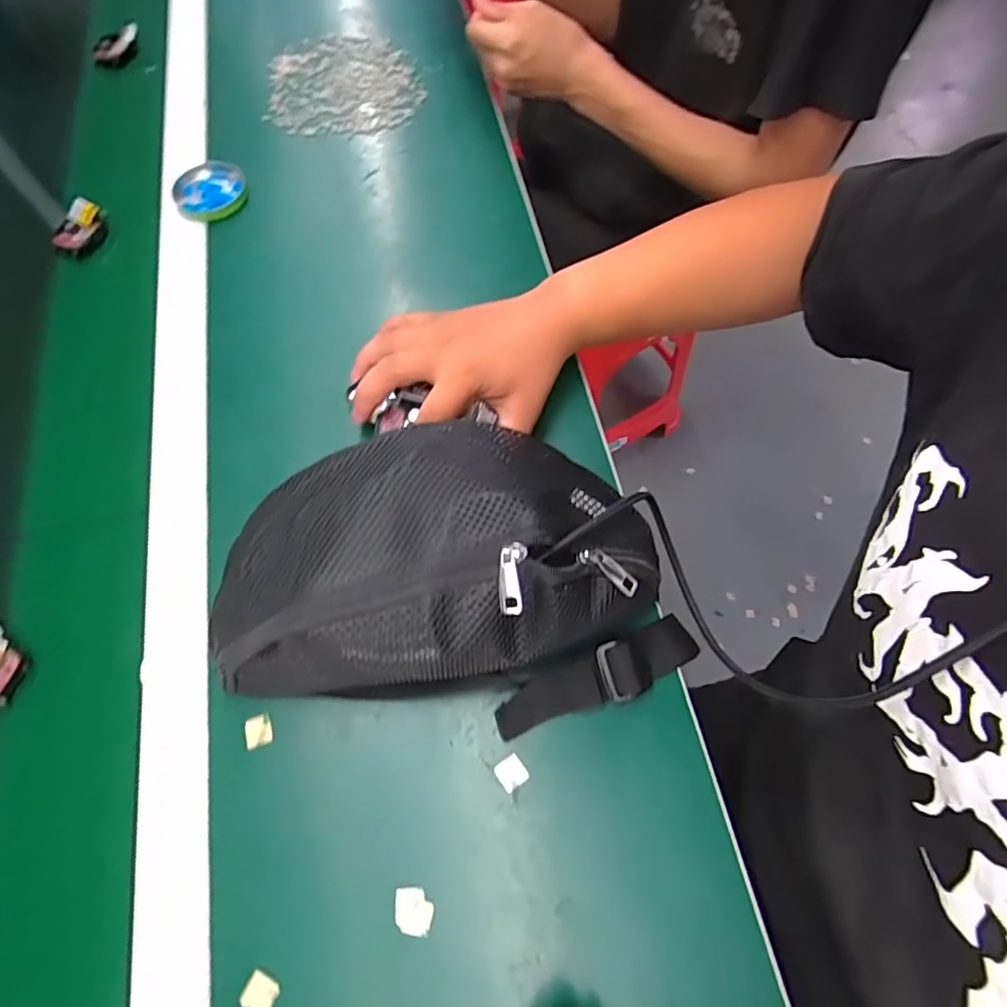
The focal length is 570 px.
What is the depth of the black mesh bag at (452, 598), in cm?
35.0
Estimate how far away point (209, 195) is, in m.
0.541
